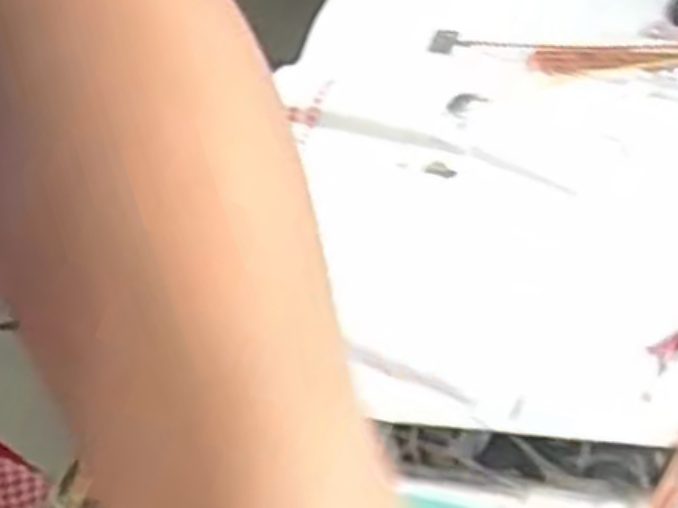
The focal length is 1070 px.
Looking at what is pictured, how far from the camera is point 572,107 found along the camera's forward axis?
1.365 ft

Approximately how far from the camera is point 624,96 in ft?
1.388

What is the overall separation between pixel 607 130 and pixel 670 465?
14.0 cm

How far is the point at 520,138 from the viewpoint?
0.403 meters

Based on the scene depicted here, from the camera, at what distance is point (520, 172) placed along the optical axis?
0.396 m

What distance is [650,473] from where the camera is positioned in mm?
324

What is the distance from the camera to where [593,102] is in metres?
0.418

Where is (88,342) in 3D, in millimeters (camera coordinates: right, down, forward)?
(-47, 17, 206)

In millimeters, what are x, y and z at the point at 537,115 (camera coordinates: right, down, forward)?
(77, -54, 411)

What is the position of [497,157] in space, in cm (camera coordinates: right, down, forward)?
(6.0, -3.6, 40.0)

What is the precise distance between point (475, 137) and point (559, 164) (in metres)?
0.033

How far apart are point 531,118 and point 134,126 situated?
23.5 cm

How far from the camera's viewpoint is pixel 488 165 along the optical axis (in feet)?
1.306

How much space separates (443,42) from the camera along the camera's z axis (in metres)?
0.433

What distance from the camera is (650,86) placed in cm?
43.1
